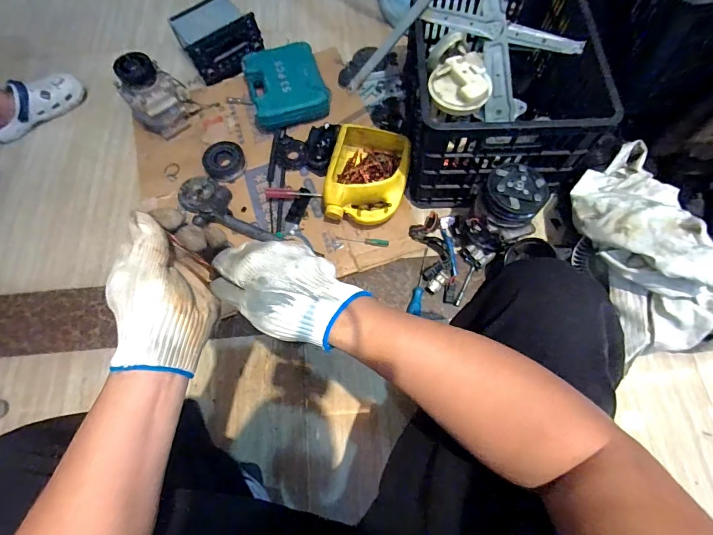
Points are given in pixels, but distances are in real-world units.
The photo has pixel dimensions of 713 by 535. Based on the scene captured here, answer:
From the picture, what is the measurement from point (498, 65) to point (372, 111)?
0.363 metres

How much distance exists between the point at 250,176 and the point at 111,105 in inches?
21.30

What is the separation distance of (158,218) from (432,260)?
2.072 feet

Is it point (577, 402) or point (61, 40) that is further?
point (61, 40)

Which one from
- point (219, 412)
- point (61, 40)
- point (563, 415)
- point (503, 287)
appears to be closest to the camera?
point (563, 415)

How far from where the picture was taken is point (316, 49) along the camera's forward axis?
113.8 cm

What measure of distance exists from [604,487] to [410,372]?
0.452 feet

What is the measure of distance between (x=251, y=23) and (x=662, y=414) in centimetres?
138.6

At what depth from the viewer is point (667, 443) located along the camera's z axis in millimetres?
708

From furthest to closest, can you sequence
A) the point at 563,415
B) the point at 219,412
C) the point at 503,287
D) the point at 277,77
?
the point at 277,77 > the point at 219,412 > the point at 503,287 > the point at 563,415

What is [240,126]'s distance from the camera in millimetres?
1030

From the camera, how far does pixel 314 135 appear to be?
0.923 meters

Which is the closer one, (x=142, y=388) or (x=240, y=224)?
(x=142, y=388)

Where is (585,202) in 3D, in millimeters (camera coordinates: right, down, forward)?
(469, -134, 749)

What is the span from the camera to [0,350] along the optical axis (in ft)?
2.614

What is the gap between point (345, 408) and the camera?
29.16 inches

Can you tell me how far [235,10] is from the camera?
1061mm

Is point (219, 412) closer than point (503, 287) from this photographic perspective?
No

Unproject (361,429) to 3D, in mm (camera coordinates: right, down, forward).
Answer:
(11, 324, 734)

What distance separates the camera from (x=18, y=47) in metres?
1.187

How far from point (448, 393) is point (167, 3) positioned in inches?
62.41

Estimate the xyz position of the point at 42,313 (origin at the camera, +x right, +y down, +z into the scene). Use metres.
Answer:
(-0.738, 0.107, 0.858)

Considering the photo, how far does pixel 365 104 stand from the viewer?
103.5 centimetres
